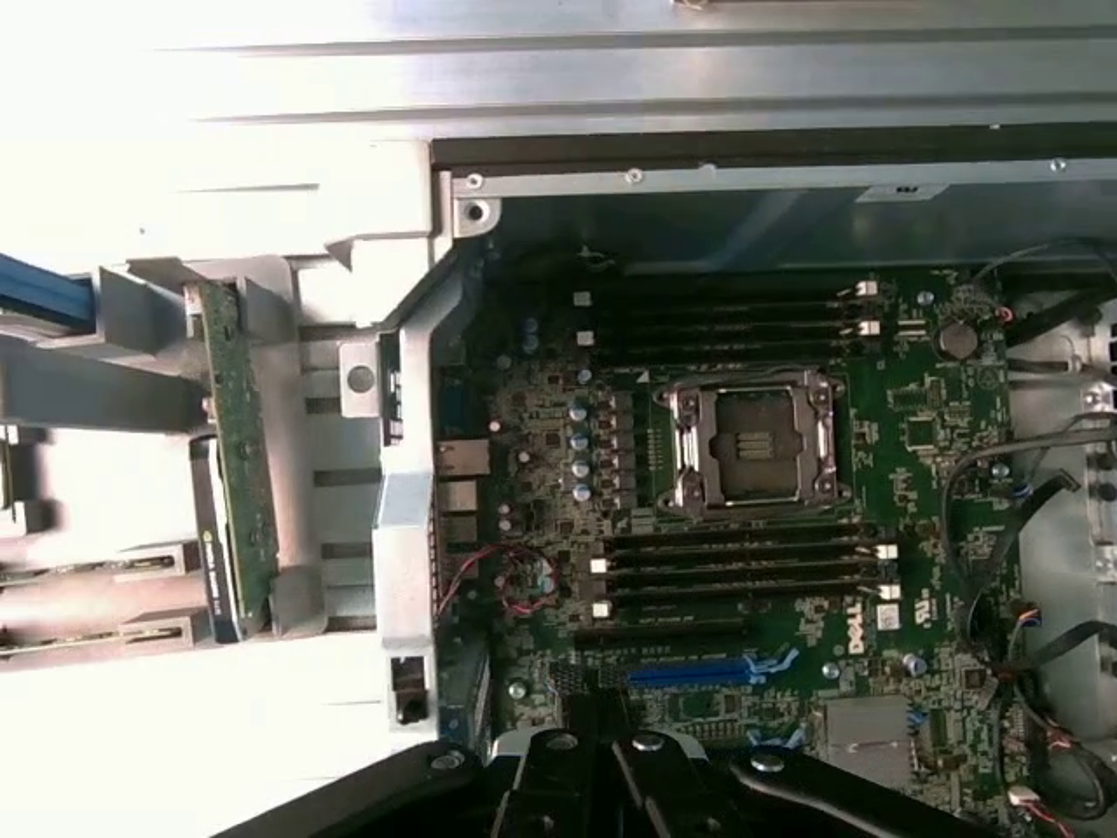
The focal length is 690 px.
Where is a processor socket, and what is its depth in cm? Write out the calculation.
Pixel: (754, 432)
Opposite edges: (676, 446), (833, 441)
Span in pixels = sqrt((833 - 676)**2 + (446 - 441)**2) = 157 px
Real span ~ 8.4 cm
Depth = focal length * real span / span in pixels = 690 * 8.4 / 157 = 36.9 cm
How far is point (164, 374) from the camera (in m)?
0.365
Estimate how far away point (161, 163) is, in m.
0.383
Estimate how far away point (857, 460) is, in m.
0.367
